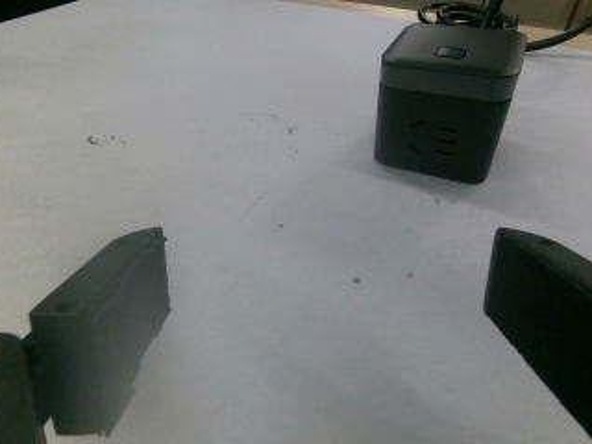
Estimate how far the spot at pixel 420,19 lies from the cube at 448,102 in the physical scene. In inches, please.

~9.5 in.

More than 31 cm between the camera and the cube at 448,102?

No.

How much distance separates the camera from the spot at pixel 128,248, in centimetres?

~8.3 cm.

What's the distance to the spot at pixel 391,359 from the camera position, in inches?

~5.3 in.

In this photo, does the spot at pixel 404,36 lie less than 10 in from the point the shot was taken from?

Yes.

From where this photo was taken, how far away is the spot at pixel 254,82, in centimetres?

~31.0 cm.

